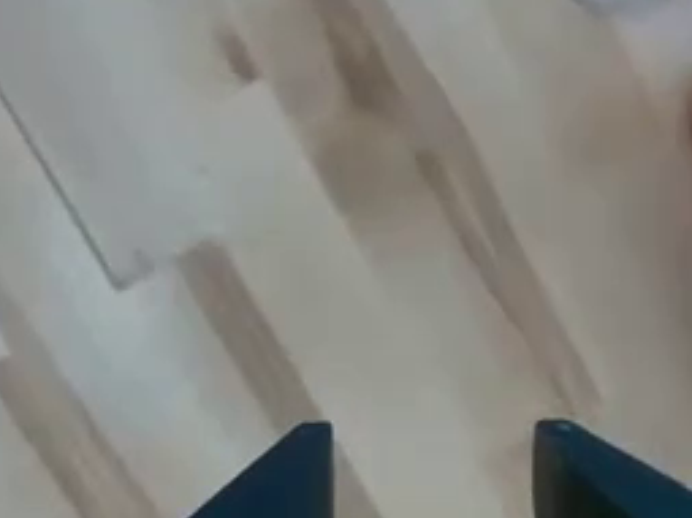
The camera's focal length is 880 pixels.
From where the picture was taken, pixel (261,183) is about 34.0 cm away.
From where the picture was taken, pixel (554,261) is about 35.2 cm away.
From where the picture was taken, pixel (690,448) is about 35.8 cm away.
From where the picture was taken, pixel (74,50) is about 33.3 cm away.
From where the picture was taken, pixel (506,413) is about 34.9 cm away.
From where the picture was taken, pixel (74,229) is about 33.2 cm away.
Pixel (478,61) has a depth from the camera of 34.9 cm.
